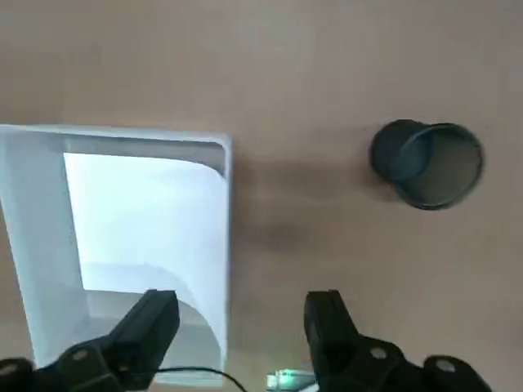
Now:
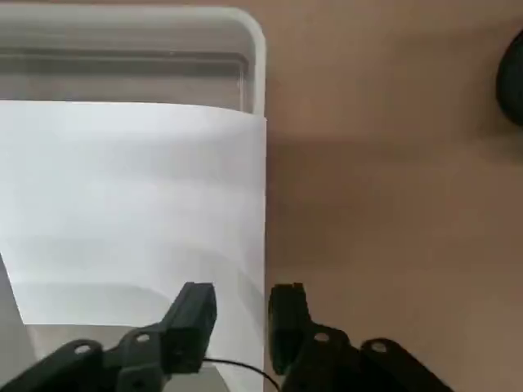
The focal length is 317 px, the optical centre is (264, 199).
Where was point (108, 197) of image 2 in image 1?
[146, 211]
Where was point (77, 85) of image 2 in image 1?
[135, 148]
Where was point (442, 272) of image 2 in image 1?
[349, 265]
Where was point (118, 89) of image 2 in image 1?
[158, 151]
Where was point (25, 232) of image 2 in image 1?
[94, 230]
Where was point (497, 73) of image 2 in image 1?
[368, 150]
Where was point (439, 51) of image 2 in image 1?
[335, 138]
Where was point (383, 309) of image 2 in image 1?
[314, 289]
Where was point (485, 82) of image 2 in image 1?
[362, 154]
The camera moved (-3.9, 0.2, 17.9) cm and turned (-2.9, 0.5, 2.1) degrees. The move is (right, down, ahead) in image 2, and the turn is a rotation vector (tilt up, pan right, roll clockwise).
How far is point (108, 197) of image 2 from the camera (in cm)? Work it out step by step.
Same point in image 1: (146, 211)
Lens distortion: small
Without the rotation = (146, 211) rotated by (2.9, -0.5, -2.1) degrees = (143, 199)
Disparity in x = 143 - 108 = 35 px
Pixels from centre = 143 - 264 = -121 px
Depth = (focal length * move right - pixels from centre * move ahead) / disparity = (317 * (-3.9) - (-121) * 17.9) / 35 = (-1236.3 - (-2165.9)) / 35 = 929.6 / 35 = 26.6 cm
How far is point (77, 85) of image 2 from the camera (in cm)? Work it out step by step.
Same point in image 1: (135, 148)
Lens distortion: small
Without the rotation = (135, 148) rotated by (2.9, -0.5, -2.1) degrees = (128, 136)
Disparity in x = 128 - 77 = 51 px
Pixels from centre = 128 - 264 = -136 px
Depth = (focal length * move right - pixels from centre * move ahead) / disparity = (317 * (-3.9) - (-136) * 17.9) / 51 = (-1236.3 - (-2434.4)) / 51 = 1198.1 / 51 = 23.5 cm
